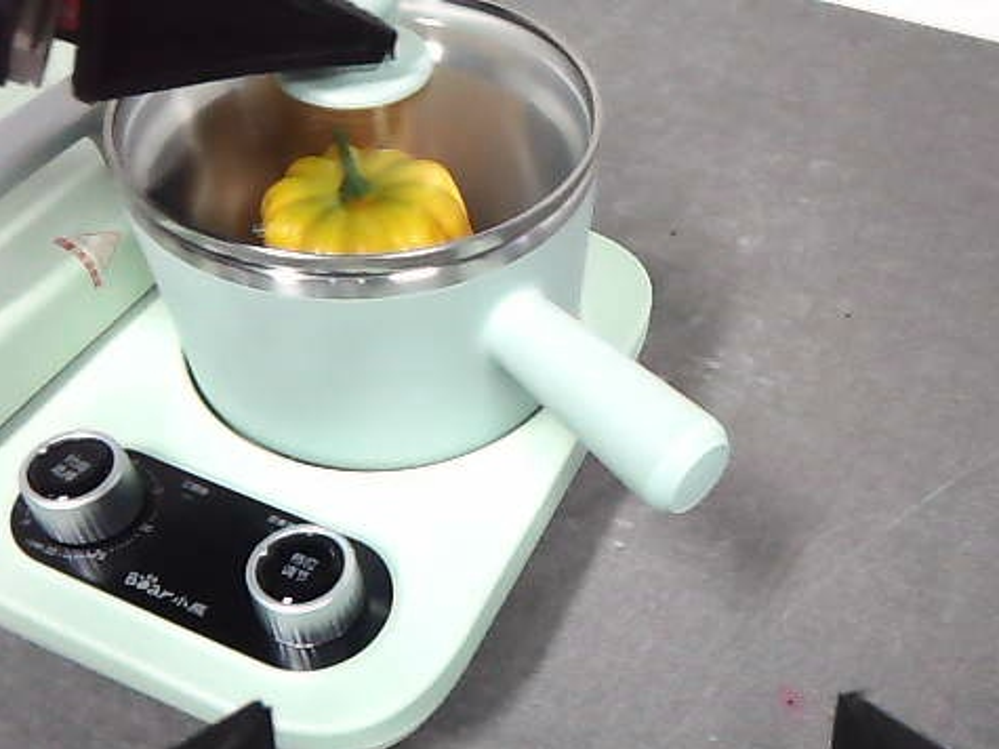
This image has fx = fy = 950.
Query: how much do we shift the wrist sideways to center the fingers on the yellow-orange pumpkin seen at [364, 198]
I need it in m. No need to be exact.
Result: left: 0.07
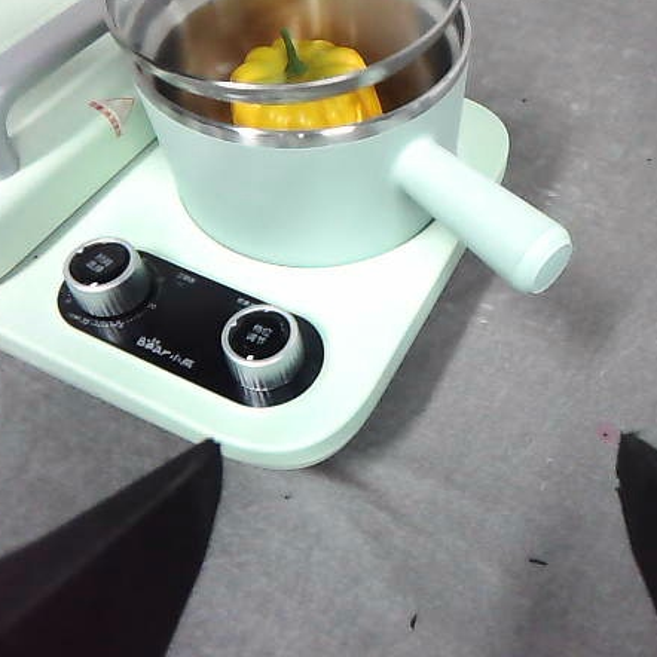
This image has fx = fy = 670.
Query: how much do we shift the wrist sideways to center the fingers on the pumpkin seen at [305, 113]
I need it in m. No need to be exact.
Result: left: 0.05
